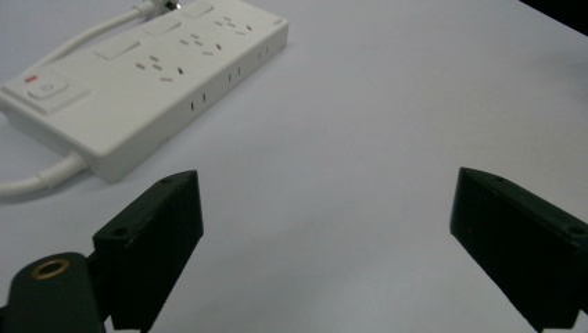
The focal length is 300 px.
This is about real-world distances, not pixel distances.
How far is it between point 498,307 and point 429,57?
275 mm

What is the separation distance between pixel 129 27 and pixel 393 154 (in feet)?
0.85

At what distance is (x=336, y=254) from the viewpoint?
0.555 feet

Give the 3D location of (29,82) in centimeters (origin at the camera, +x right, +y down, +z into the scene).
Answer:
(-15.6, -5.0, 17.6)

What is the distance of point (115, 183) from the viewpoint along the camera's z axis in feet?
0.57

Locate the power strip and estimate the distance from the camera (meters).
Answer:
(139, 77), 0.200 meters

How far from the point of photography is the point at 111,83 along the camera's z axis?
0.19 metres

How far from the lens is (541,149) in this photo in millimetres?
268

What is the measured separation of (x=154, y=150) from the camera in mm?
192

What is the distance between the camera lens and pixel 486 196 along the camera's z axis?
3.23 inches

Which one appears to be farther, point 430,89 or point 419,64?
point 419,64

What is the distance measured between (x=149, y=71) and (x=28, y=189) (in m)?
0.10

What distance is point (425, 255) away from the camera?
17.8 cm

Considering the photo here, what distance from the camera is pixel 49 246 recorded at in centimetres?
14.7

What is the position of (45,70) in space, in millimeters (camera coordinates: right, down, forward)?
(-155, -60, 186)

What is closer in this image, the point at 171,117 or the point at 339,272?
the point at 339,272

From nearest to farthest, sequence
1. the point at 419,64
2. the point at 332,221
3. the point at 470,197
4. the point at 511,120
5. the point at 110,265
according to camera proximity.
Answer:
the point at 110,265
the point at 470,197
the point at 332,221
the point at 511,120
the point at 419,64

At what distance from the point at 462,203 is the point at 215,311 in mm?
116
